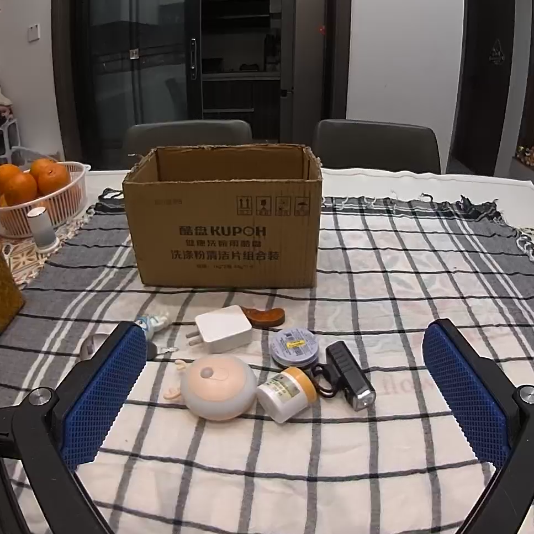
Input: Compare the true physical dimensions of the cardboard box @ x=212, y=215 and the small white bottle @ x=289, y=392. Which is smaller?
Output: small white bottle
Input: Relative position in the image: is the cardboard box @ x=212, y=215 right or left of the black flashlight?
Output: left
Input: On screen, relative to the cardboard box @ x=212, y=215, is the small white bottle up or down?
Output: down
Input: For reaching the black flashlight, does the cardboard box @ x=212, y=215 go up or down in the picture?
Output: down
